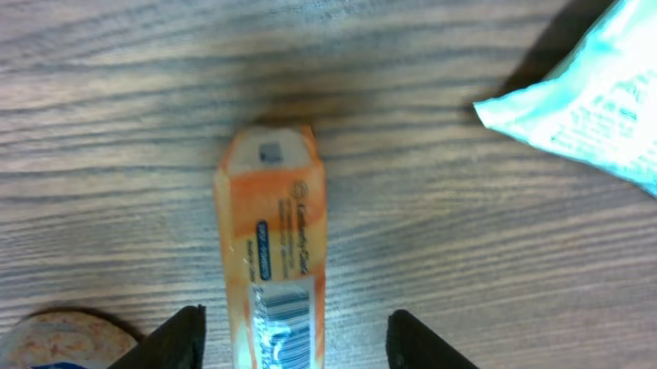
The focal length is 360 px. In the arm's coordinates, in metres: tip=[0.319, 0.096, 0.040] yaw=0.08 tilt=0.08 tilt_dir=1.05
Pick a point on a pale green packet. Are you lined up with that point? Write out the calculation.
Pale green packet: at (582, 116)
Where the gripper would land: (298, 326)
Error right in the picture: about 0.081 m
Error up in the picture: about 0.052 m
Picture right, in the arm's axes = (cos(yaw), sin(yaw)) = (cos(0.08), sin(0.08)) = (0.997, 0.080)
Picture up, in the arm's axes = (-sin(yaw), cos(yaw)) = (-0.080, 0.997)
Move = error right * picture right + error up * picture up = 0.081 * (0.997, 0.080) + 0.052 * (-0.080, 0.997) = (0.077, 0.058) m
Target = tip + move = (0.319, 0.096) + (0.077, 0.058) = (0.396, 0.154) m
Length of the move = sqrt(0.077^2 + 0.058^2) = 0.096 m
Lined up (within 0.02 m)? 0.096 >= 0.02, so no
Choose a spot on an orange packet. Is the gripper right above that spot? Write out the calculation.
Orange packet: at (271, 192)
Where the gripper would land: (298, 326)
Error right in the picture: about -0.007 m
Error up in the picture: about 0.039 m
Picture right, in the arm's axes = (cos(yaw), sin(yaw)) = (cos(0.08), sin(0.08)) = (0.997, 0.080)
Picture up, in the arm's axes = (-sin(yaw), cos(yaw)) = (-0.080, 0.997)
Move = error right * picture right + error up * picture up = -0.007 * (0.997, 0.080) + 0.039 * (-0.080, 0.997) = (-0.010, 0.038) m
Target = tip + move = (0.319, 0.096) + (-0.010, 0.038) = (0.309, 0.134) m
Length of the move = sqrt((-0.010)^2 + 0.038^2) = 0.039 m
Lined up (within 0.02 m)? 0.039 >= 0.02, so no
